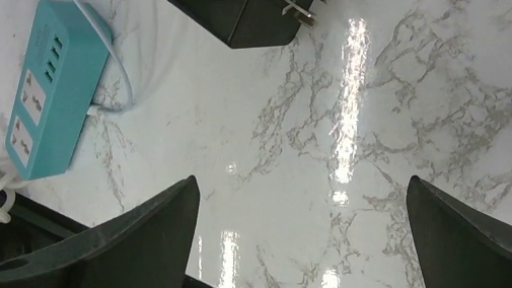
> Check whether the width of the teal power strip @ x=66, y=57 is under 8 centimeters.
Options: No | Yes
Yes
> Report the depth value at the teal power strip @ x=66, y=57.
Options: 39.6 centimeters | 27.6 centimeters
27.6 centimeters
